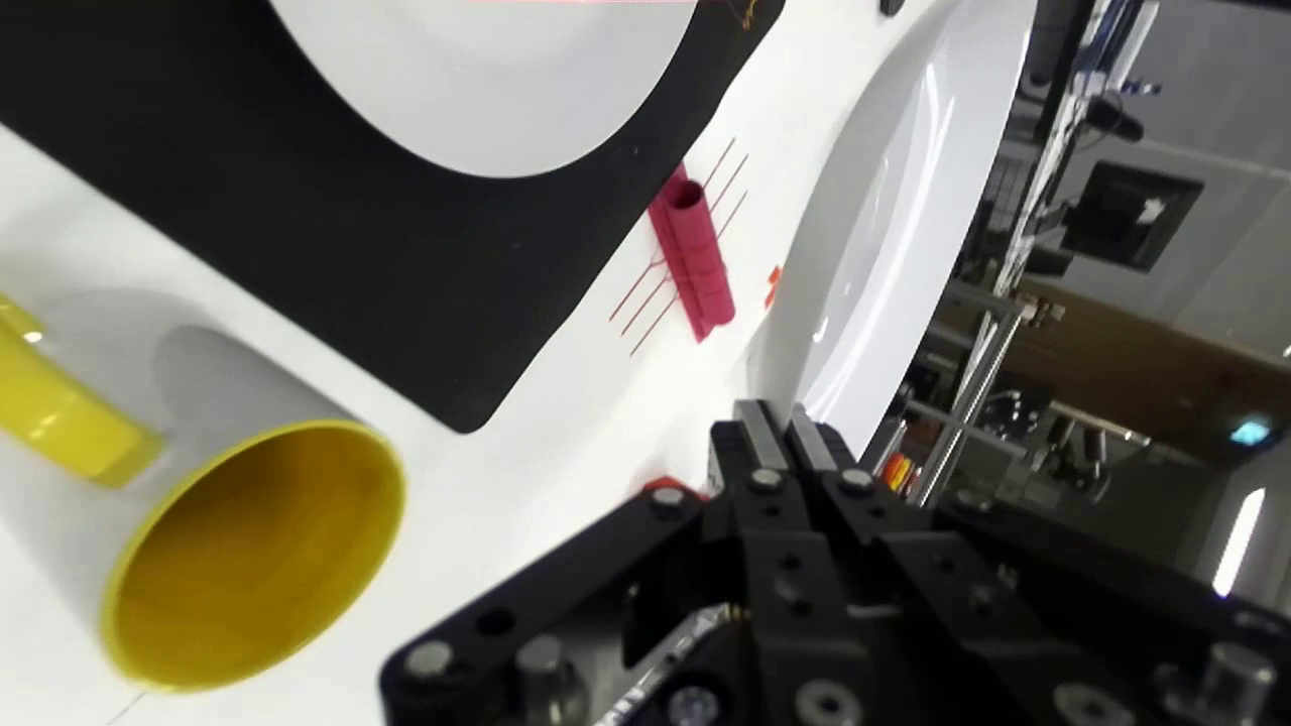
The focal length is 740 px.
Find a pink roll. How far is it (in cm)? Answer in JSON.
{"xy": [699, 253], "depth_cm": 51.2}
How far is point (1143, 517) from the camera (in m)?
4.73
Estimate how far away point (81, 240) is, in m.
0.21
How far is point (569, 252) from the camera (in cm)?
41.1
